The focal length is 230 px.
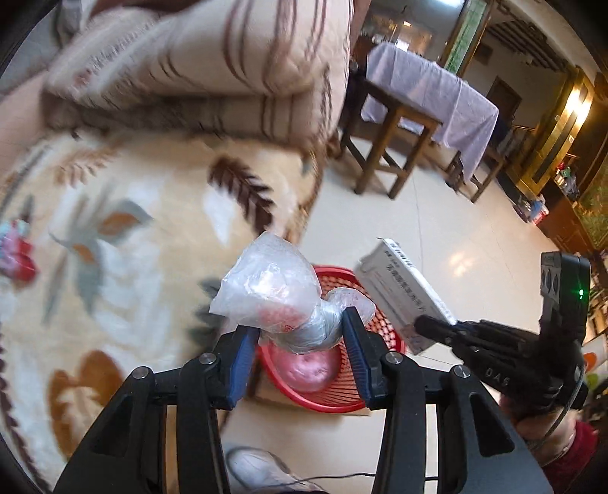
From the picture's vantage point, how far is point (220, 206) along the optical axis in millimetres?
230

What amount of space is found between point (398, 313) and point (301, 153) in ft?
0.884

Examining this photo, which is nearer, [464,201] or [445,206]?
[445,206]

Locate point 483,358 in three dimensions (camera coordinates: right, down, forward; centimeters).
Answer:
(11.6, 6.7, 10.5)

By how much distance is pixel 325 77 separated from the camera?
272 mm

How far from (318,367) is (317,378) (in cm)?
2.0

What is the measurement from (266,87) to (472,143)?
1.697 metres

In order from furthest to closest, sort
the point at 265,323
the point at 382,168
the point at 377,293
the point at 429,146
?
the point at 429,146 → the point at 382,168 → the point at 377,293 → the point at 265,323

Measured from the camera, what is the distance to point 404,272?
0.195m

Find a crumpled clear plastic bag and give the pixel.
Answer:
[279, 293]

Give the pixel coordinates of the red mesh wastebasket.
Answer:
[327, 395]

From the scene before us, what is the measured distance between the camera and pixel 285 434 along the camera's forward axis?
0.421 metres

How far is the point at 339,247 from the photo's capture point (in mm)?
817

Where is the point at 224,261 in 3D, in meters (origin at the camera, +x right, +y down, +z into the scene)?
(-0.072, 0.008, 0.208)

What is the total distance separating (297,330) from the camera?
98 mm

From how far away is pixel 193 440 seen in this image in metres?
0.040

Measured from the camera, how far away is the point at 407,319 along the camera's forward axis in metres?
0.194

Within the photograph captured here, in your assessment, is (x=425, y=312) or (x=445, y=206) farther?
(x=445, y=206)

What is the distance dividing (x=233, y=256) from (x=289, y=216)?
0.141 m
